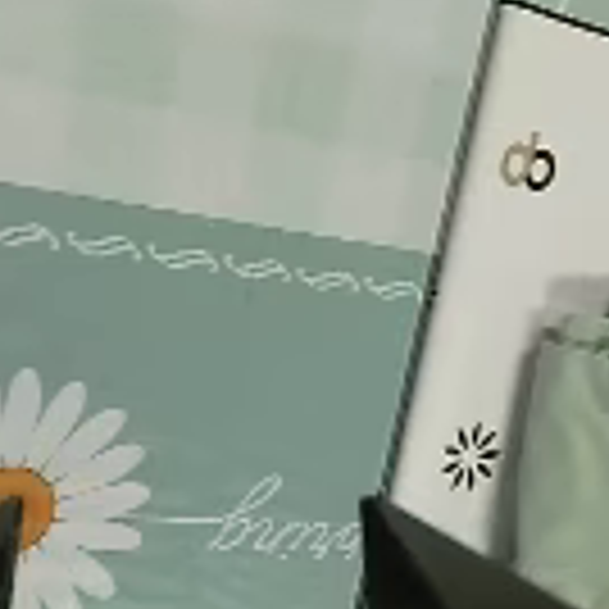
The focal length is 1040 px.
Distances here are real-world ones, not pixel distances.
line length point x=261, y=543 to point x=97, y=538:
3.3 inches.
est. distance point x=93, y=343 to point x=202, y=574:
5.0 inches.
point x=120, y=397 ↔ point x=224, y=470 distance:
2.6 inches.
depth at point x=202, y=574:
19.1 inches.
